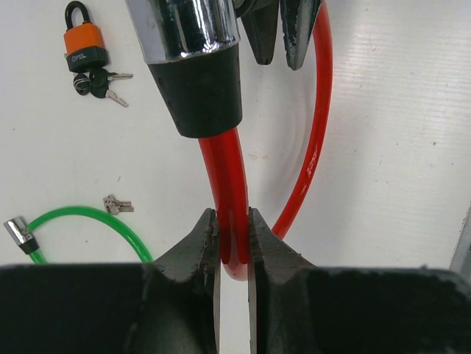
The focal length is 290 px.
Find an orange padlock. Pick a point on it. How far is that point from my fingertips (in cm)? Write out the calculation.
Where the fingertips would meet: pixel (236, 215), depth: about 14.9 cm
Orange padlock: pixel (87, 53), depth: about 31.2 cm
Forward = object depth - fingertip depth = 31.2 - 14.9 = 16.3 cm
Right of the fingertips: about -16.2 cm
Down from the fingertips: about -15.6 cm
Distance = sqrt(forward^2 + right^2 + down^2) = sqrt(16.3^2 + (-16.2)^2 + (-15.6)^2) = 27.8 cm
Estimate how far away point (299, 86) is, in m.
0.27
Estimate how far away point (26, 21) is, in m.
0.35
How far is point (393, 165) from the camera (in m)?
0.27
